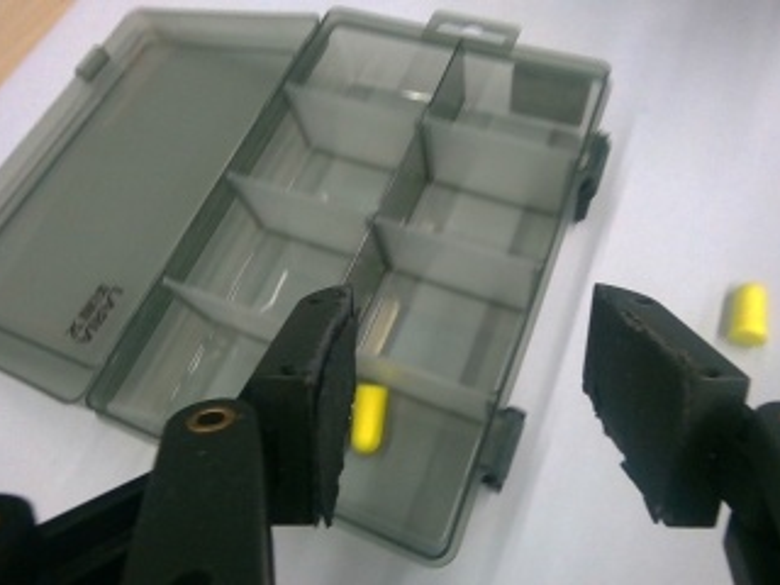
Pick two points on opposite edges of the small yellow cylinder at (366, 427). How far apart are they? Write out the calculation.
Physical span ≈ 2.5 cm
Opposite edges: (363, 454), (373, 386)
Apparent span = √((373 - 363)² + (454 - 386)²) = 69 px
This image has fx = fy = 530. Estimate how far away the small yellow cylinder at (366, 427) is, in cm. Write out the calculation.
Distance = focal length · physical span / apparent span = 530 · 2.5 / 69 = 19.2 cm
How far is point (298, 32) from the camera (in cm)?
26.4
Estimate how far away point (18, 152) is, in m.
0.272
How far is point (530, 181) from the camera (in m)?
0.220
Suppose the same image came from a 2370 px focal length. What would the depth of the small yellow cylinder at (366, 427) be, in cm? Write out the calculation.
Distance = focal length · physical span / apparent span = 2370 · 2.5 / 69 = 85.9 cm
